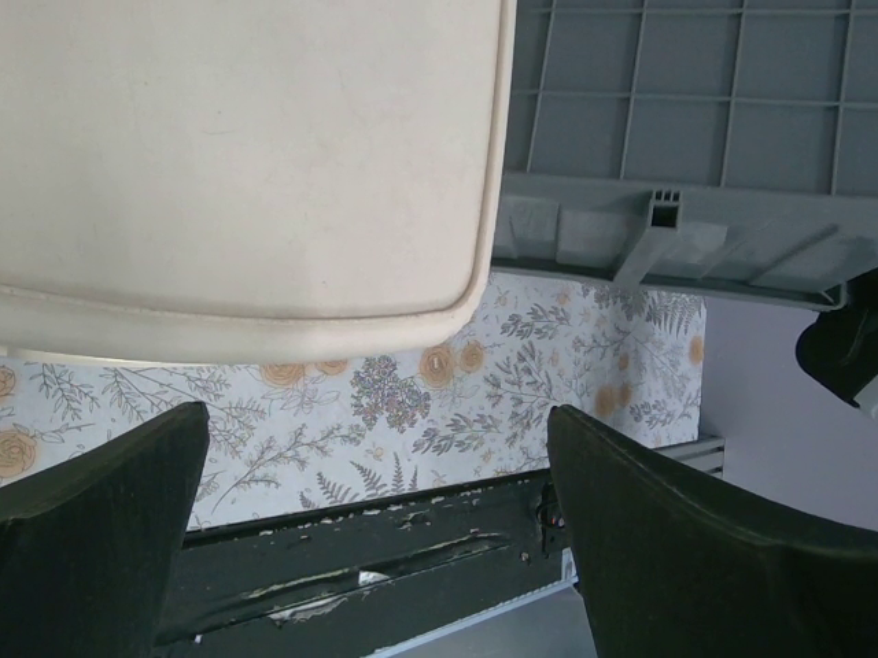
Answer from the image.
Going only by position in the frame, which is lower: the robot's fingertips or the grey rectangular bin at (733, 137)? In the frame, the robot's fingertips appear lower than the grey rectangular bin at (733, 137).
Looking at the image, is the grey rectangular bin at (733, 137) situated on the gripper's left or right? Right, judging by the image.
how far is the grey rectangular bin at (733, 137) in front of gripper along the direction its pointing I'd say 0.245m.
